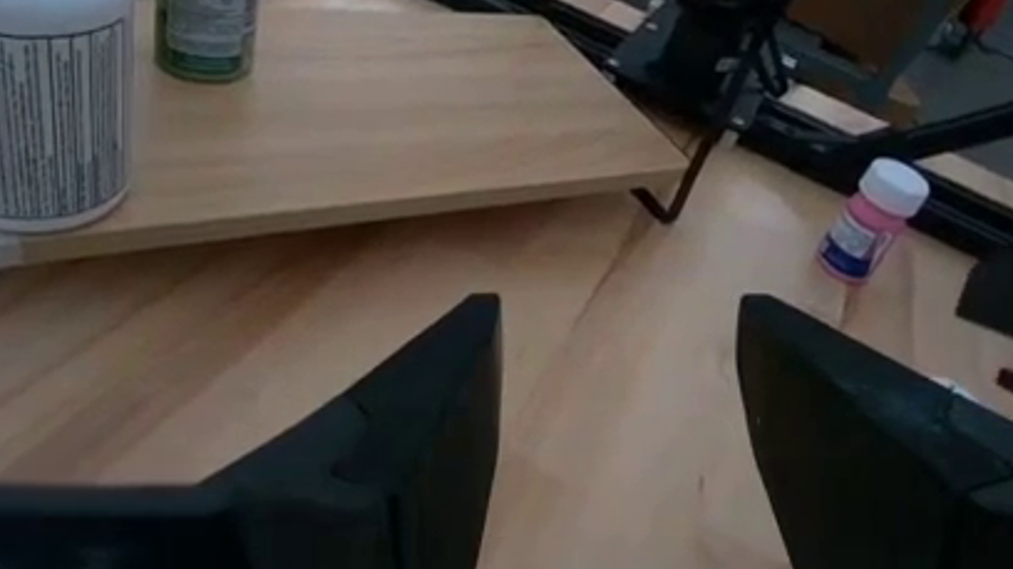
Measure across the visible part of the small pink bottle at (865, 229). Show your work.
Real size: about 8.4 cm
Opposite edges: (835, 276), (908, 167)
Apparent size = sqrt((908 - 835)^2 + (276 - 167)^2) = 131 px
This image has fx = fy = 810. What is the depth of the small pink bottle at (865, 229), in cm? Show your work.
Depth = focal length * real size / apparent size = 810 * 8.4 / 131 = 51.9 cm
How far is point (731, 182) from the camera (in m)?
0.587
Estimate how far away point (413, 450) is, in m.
0.064
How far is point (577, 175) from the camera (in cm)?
44.9
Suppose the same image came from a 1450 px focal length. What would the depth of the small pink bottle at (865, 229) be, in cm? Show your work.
Depth = focal length * real size / apparent size = 1450 * 8.4 / 131 = 93.0 cm
